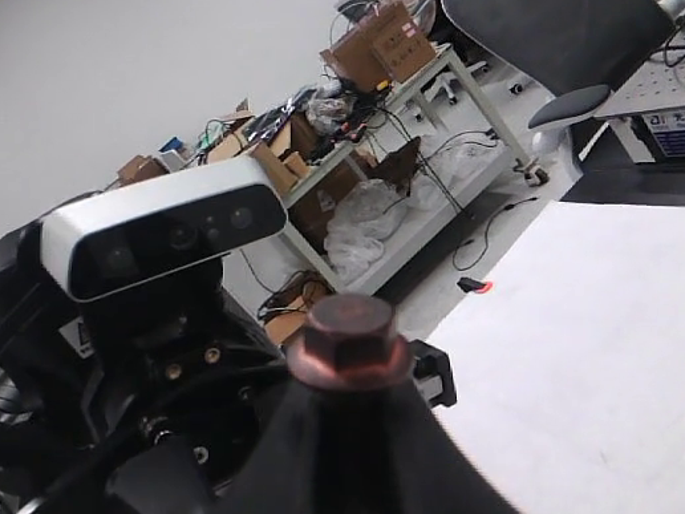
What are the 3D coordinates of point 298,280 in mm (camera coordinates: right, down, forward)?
(-186, 100, 2719)

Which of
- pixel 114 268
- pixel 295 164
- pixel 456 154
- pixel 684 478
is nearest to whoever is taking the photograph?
pixel 114 268

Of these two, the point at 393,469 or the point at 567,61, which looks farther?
the point at 567,61

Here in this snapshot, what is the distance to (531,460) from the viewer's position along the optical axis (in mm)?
566

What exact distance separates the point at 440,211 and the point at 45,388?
2.633 meters

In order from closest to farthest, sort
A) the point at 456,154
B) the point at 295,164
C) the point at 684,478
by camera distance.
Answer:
the point at 684,478
the point at 295,164
the point at 456,154

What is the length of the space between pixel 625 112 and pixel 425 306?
1.668 m

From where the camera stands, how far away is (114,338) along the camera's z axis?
23.4cm

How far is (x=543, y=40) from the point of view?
58.23 inches

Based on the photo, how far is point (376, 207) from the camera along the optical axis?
286.9cm

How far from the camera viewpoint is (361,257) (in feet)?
8.775

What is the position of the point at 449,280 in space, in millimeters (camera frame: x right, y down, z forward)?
(409, 91, 2488)

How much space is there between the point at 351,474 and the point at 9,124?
394.2cm

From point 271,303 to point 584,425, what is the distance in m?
2.266

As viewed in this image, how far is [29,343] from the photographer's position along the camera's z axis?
23.3 cm

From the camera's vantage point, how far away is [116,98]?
3.642 m

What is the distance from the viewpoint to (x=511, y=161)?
2.898 metres

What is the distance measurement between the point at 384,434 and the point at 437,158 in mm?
3196

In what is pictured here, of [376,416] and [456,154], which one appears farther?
[456,154]

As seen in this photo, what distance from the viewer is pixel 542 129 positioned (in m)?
1.407

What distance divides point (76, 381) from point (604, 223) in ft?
2.193

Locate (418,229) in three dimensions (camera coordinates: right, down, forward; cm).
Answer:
(32.5, -11.9, 275.7)

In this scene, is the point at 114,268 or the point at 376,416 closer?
the point at 376,416
